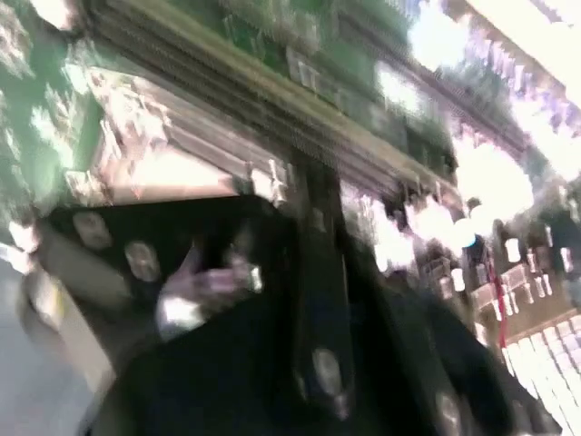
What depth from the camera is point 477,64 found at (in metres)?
0.120

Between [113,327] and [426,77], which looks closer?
[113,327]

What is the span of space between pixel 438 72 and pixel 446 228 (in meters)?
0.077

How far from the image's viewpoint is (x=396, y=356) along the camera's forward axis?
0.073 metres

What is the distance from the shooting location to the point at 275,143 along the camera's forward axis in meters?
0.144

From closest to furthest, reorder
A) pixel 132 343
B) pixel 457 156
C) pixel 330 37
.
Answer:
pixel 132 343, pixel 330 37, pixel 457 156

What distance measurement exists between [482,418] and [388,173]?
9.6 centimetres

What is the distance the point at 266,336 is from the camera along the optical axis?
2.83 inches

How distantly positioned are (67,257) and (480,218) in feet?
0.528

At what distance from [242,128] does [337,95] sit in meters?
0.038

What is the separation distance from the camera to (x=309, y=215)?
0.113 metres

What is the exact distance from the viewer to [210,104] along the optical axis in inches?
5.29

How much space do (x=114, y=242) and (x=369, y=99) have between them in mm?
98

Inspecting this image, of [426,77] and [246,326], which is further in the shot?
[426,77]

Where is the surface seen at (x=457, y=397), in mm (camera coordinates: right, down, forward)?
(33, 35, 69)

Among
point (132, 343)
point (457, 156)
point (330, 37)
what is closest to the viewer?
point (132, 343)

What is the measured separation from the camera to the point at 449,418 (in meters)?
0.062

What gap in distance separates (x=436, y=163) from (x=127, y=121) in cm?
12.4

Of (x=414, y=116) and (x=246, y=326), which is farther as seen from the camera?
(x=414, y=116)

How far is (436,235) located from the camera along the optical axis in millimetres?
175

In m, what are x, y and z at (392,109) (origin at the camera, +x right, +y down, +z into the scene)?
(0.038, -0.039, 0.132)

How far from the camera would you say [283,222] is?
0.113m

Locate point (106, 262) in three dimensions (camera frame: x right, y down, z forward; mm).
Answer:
(-34, 9, 68)
